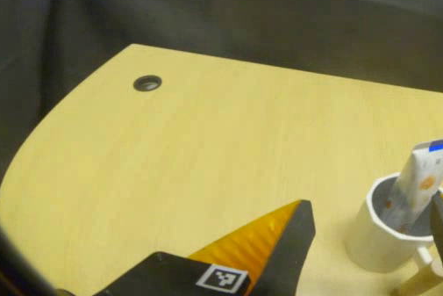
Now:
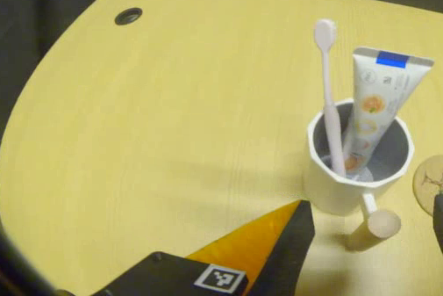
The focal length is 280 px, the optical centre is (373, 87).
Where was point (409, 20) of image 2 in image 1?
[417, 100]
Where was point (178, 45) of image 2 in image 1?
[203, 119]
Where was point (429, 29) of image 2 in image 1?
[436, 107]
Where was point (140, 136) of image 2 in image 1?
[172, 208]
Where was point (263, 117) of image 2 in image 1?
[298, 195]
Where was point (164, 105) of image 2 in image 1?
[195, 180]
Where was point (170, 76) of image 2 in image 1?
[198, 151]
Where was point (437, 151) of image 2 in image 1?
out of view
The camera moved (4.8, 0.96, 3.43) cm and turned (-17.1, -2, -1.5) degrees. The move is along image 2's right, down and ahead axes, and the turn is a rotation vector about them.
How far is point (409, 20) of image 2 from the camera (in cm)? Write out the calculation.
Same point in image 1: (417, 100)
Lens distortion: too large to triangulate
Depth by eye ≈ 58.1 cm
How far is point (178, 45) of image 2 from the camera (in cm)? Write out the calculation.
Same point in image 1: (203, 119)
Lens distortion: too large to triangulate
Depth by eye ≈ 35.6 cm
